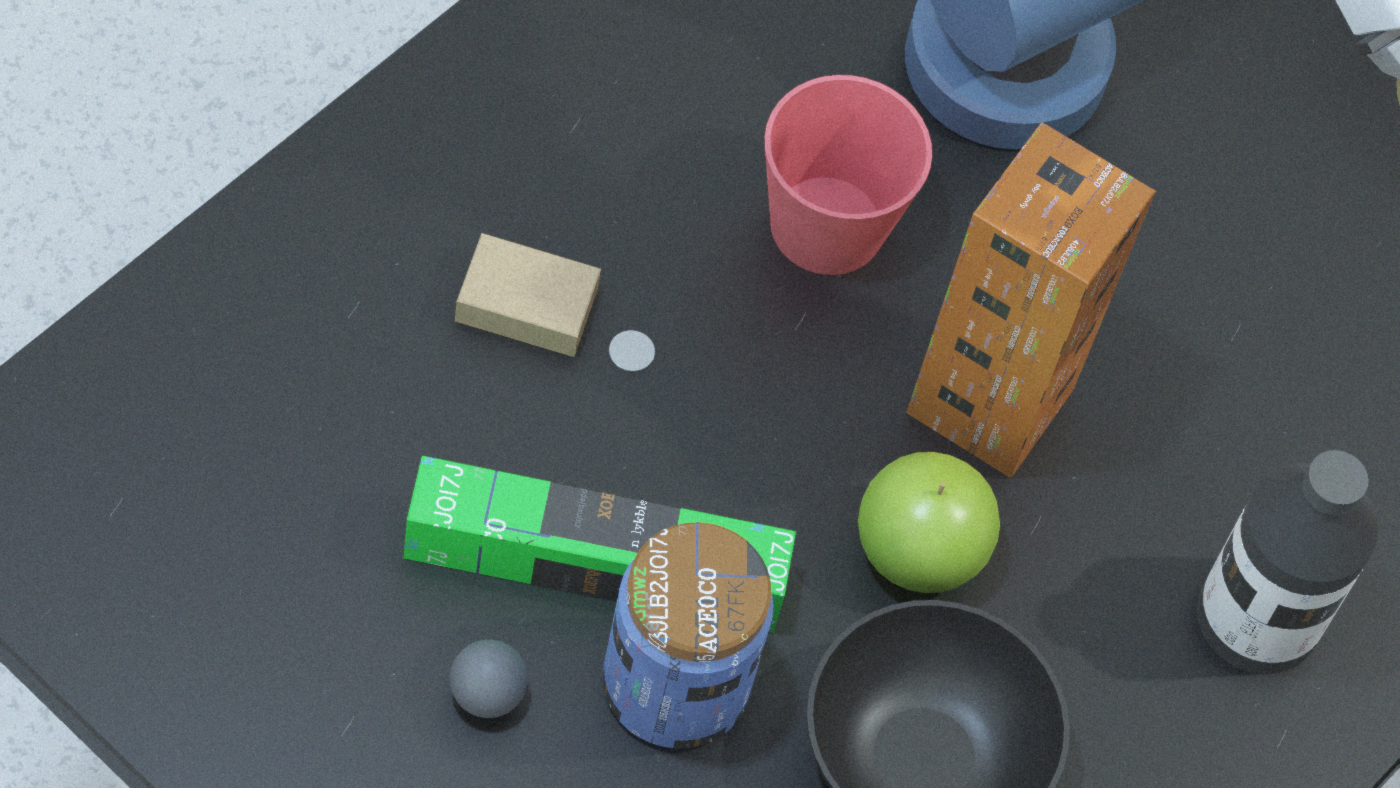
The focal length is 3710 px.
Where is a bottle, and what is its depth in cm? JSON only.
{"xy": [1289, 563], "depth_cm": 186.0}
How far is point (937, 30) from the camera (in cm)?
209.2
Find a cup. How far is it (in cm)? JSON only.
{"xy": [842, 170], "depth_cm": 206.8}
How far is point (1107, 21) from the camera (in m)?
2.108
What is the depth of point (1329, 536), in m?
1.849
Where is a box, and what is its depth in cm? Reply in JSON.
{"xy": [1027, 298], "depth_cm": 185.7}
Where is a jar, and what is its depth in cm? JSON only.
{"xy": [687, 635], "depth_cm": 180.3}
